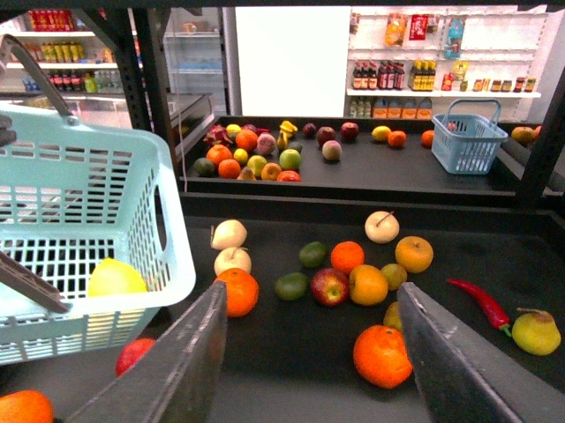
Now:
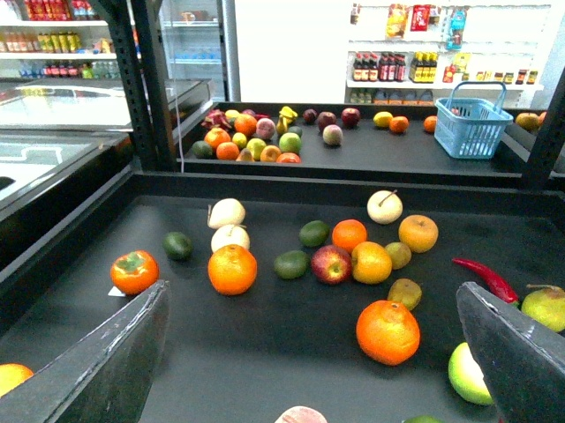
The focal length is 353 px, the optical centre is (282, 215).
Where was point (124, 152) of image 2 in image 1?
hidden
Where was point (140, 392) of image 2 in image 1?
on the gripper
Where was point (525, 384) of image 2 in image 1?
on the gripper
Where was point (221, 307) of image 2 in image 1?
hidden
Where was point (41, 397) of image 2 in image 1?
on the gripper
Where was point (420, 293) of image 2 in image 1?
hidden
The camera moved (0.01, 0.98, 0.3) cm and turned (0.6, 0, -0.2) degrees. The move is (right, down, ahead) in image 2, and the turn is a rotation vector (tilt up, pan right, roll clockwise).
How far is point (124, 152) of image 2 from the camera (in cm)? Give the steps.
In image 1: hidden, so can't triangulate
Depth: about 113.5 cm
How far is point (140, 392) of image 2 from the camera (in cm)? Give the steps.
In image 1: it moves with the camera, so can't triangulate
Depth: about 8.3 cm
